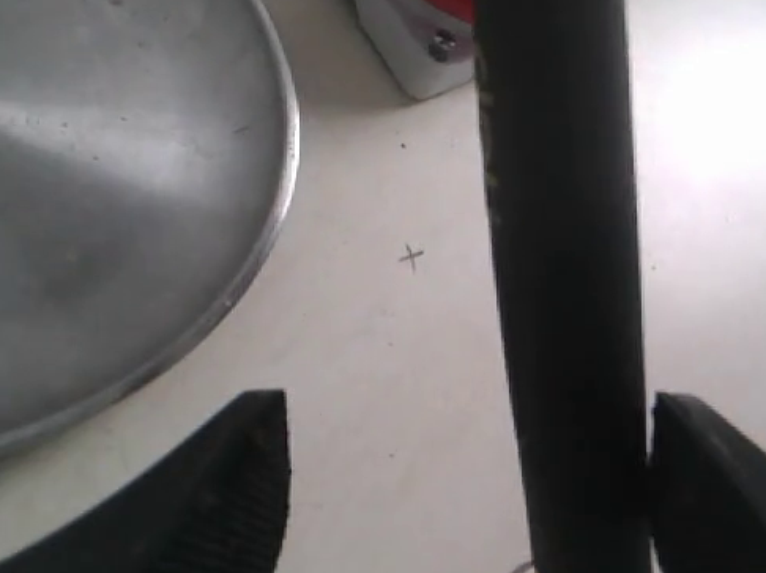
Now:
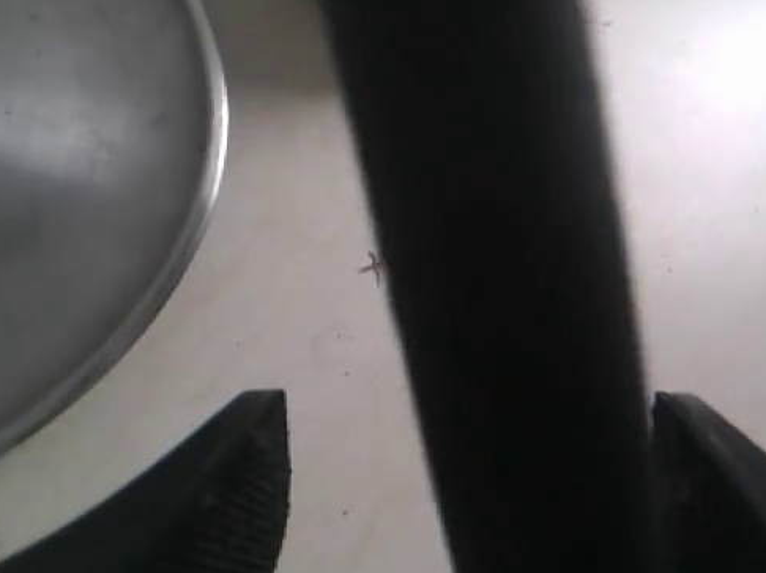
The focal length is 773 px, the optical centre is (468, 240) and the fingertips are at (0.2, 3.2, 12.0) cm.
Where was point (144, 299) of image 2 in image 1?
[234, 281]
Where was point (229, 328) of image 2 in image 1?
[298, 303]
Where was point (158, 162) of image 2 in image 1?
[245, 164]
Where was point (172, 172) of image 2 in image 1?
[257, 172]
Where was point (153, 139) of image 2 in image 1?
[241, 145]
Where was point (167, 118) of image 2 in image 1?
[251, 128]
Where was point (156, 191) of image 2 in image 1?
[244, 188]
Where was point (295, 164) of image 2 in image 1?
[350, 169]
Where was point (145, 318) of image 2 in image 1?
[232, 299]
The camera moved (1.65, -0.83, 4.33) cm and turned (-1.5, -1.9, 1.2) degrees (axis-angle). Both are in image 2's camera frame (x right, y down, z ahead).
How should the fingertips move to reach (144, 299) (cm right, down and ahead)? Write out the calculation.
Same point in image 1: (234, 281)
Lens distortion: small
Without the rotation = (234, 281) rotated by (1.5, 1.9, -1.2) degrees = (263, 265)
Parallax in x = 263 - 144 = 119 px
Pixels from centre = 263 - 468 = -205 px
Depth = (focal length · move right - pixels from centre · move ahead) / parallax = (773 · 1.65 - (-205) · 4.33) / 119 = (1275.45 - (-887.65)) / 119 = 2163.1 / 119 = 18.2 cm
Right of the camera = (x - centre x) · depth / focal length = (144 - 468) · 18.2 / 773 = -7.6 cm
Down from the camera = (y - centre y) · depth / focal length = (299 - 240) · 18.2 / 773 = 1.4 cm
From the fingertips = (right, down, depth) - fingertips = (-7.6, 1.4, 18.2) - (0.2, 3.2, 12.0) = (-7.8, -1.8, 6.2) cm
Would the fingertips close on that exact spot? no
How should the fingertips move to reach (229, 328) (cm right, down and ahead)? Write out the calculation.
Same point in image 1: (298, 303)
Lens distortion: small
Without the rotation = (298, 303) rotated by (1.5, 1.9, -1.2) degrees = (326, 286)
Parallax in x = 326 - 229 = 97 px
Pixels from centre = 326 - 468 = -142 px
Depth = (focal length · move right - pixels from centre · move ahead) / parallax = (773 · 1.65 - (-142) · 4.33) / 97 = (1275.45 - (-614.86)) / 97 = 1890.31 / 97 = 19.5 cm
Right of the camera = (x - centre x) · depth / focal length = (229 - 468) · 19.5 / 773 = -6.0 cm
Down from the camera = (y - centre y) · depth / focal length = (328 - 240) · 19.5 / 773 = 2.2 cm
From the fingertips = (right, down, depth) - fingertips = (-6.0, 2.2, 19.5) - (0.2, 3.2, 12.0) = (-6.2, -1.0, 7.5) cm
Would the fingertips close on that exact spot? no
